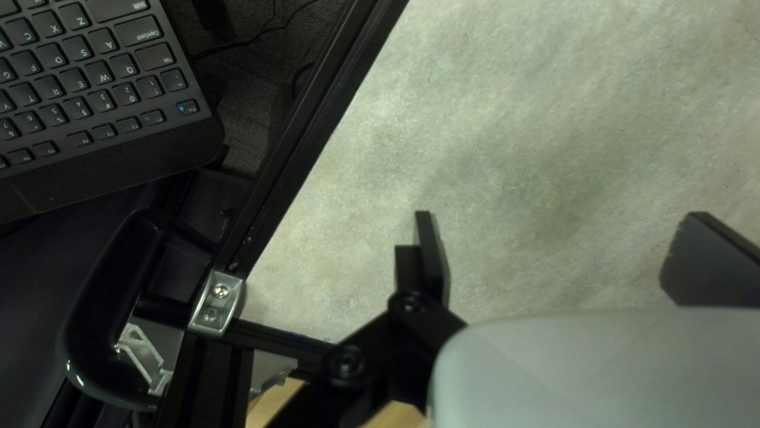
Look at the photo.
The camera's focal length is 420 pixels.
The width across the metal bracket at (215, 306) works out to 2.0cm.
Measured point to point, the metal bracket at (215, 306) and the dark keyboard at (99, 83) are 20.5cm apart.
Checking the metal bracket at (215, 306) against the dark keyboard at (99, 83), the farther from the camera turns out to be the dark keyboard.
Measured end to end, the metal bracket at (215, 306) is approximately 3.4cm.
